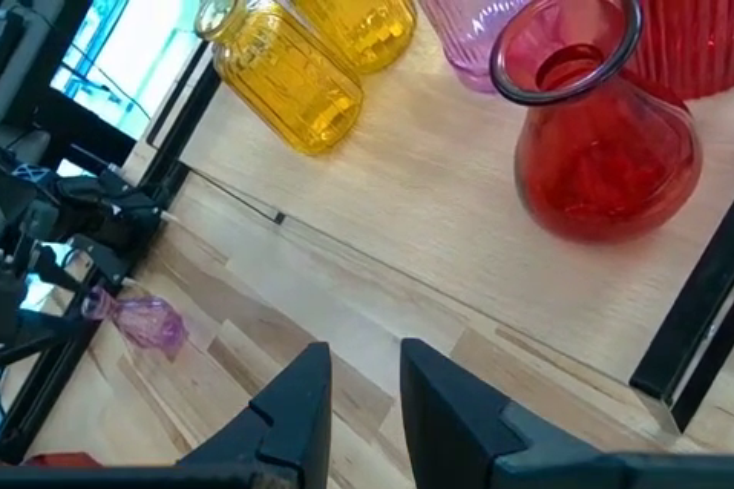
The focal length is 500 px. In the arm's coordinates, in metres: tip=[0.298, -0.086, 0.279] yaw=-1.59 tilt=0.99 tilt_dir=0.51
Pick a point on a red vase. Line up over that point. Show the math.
Red vase: pixel (602, 146)
Where the gripper would land: (545, 435)
Offset right in the picture ≈ 0.052 m
Offset up in the picture ≈ 0.082 m
Picture right, in the arm's axes = (cos(yaw), sin(yaw)) = (cos(-1.59), sin(-1.59)) = (-0.019, -1.000)
Picture up, in the arm's axes = (-sin(yaw), cos(yaw)) = (1.000, -0.019)
Move = offset right · picture right + offset up · picture up = 0.052 · (-0.019, -1.000) + 0.082 · (1.000, -0.019) = (0.081, -0.054) m
Goal = tip + move = (0.298, -0.086) + (0.081, -0.054) = (0.379, -0.140) m
Length of the move = √(0.081² + (-0.054)²) = 0.097 m
Lined up to begin with (within 0.02 m)? 0.097 ≥ 0.02, so no
